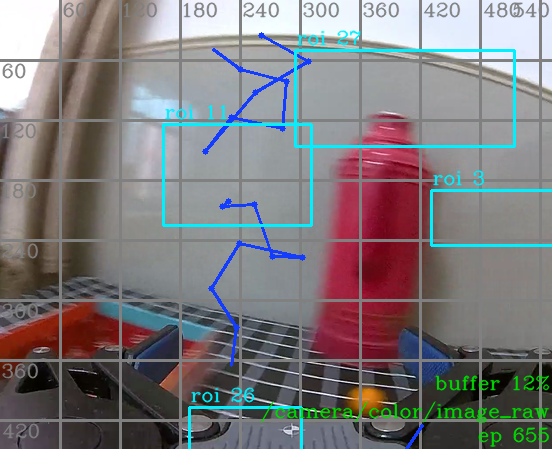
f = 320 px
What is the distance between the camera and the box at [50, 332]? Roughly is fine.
28 cm

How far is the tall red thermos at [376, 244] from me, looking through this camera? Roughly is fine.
39 cm

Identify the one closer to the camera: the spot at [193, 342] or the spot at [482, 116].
the spot at [193, 342]

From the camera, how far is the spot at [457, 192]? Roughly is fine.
53 cm

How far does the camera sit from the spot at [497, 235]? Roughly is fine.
51 cm

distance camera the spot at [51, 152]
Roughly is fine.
59 cm

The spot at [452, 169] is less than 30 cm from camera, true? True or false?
false

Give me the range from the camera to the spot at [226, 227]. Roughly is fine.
61 cm

